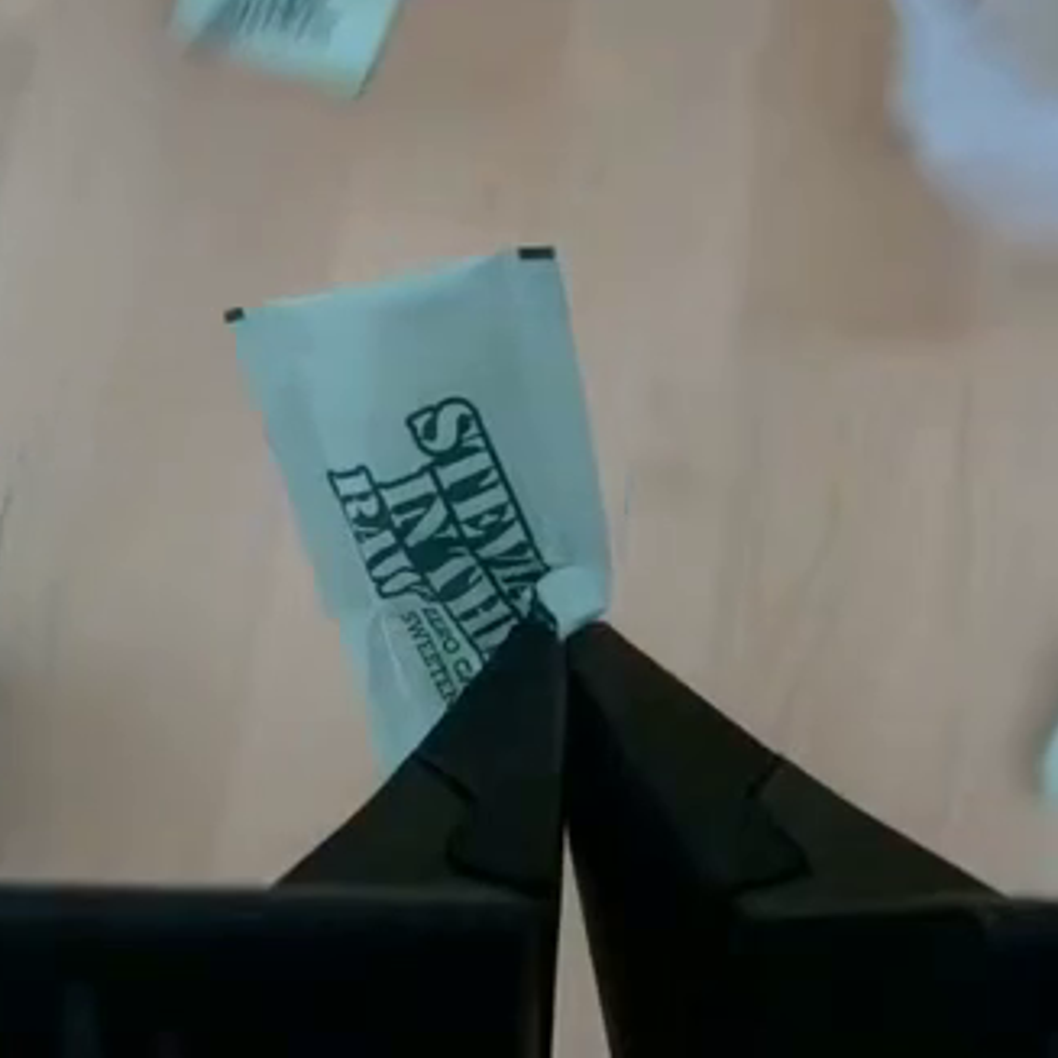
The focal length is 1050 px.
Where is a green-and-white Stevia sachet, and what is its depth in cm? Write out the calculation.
Pixel: (412, 380)
Edges: (307, 538), (597, 473)
Span in pixels = √((597 - 307)² + (538 - 473)²) = 297 px
Real span ≈ 2.9 cm
Distance from the camera = focal length × real span / span in pixels = 1050 × 2.9 / 297 = 10.3 cm
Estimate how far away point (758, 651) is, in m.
0.21
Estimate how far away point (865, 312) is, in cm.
22.2
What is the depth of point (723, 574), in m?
0.21
